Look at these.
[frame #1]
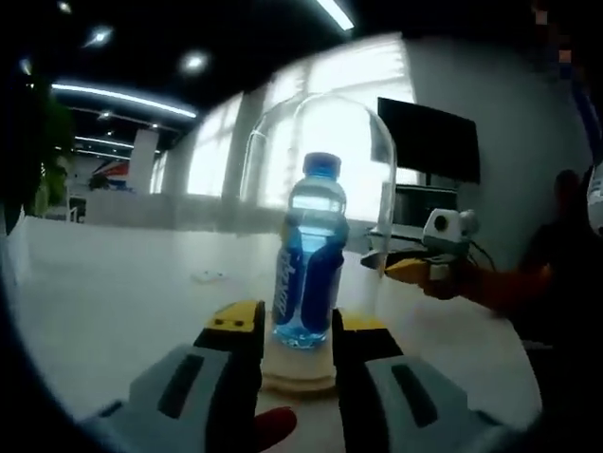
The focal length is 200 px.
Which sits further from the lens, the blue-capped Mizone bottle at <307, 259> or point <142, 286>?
point <142, 286>
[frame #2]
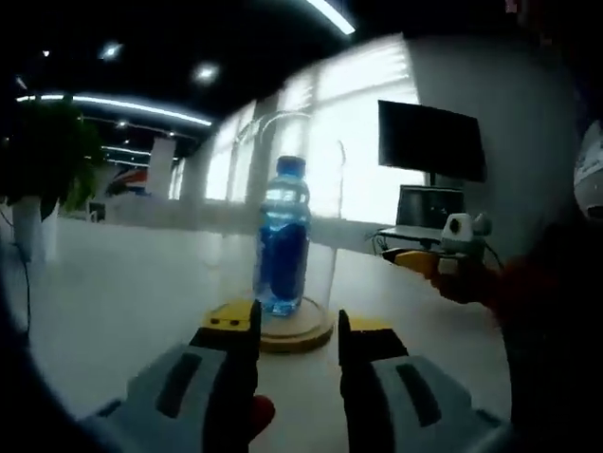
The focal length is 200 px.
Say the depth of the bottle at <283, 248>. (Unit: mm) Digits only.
244
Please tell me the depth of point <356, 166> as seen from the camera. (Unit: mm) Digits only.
1515
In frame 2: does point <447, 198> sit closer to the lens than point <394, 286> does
nope
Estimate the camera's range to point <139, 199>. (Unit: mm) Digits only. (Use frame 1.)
720
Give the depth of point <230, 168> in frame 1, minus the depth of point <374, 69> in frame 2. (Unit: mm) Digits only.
1157
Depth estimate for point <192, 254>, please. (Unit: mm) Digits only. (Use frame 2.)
536
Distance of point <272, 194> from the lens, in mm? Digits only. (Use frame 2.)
248
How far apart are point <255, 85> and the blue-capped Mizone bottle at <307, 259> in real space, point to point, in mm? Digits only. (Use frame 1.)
3182
